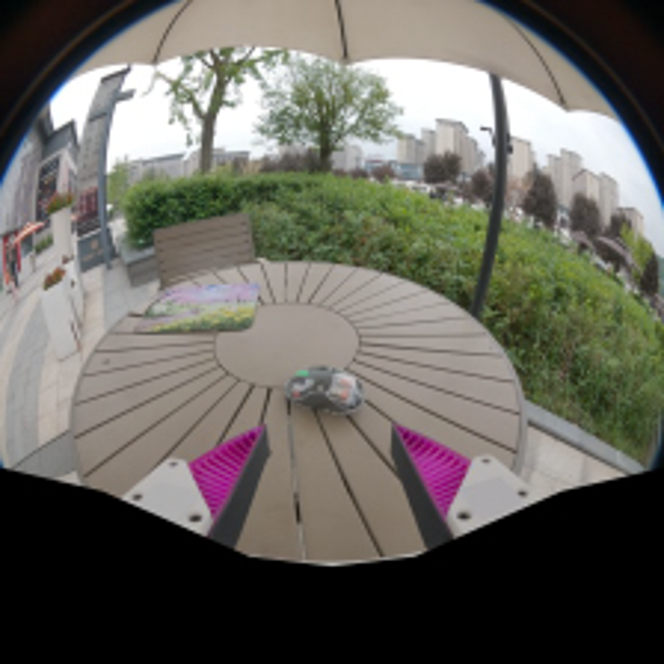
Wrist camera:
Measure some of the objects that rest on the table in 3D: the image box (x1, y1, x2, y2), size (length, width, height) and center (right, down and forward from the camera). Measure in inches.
1. gray computer mouse: [285, 368, 365, 415], [3.8, 1.8, 1.3], [-0.3, 3.0, 12.5] in

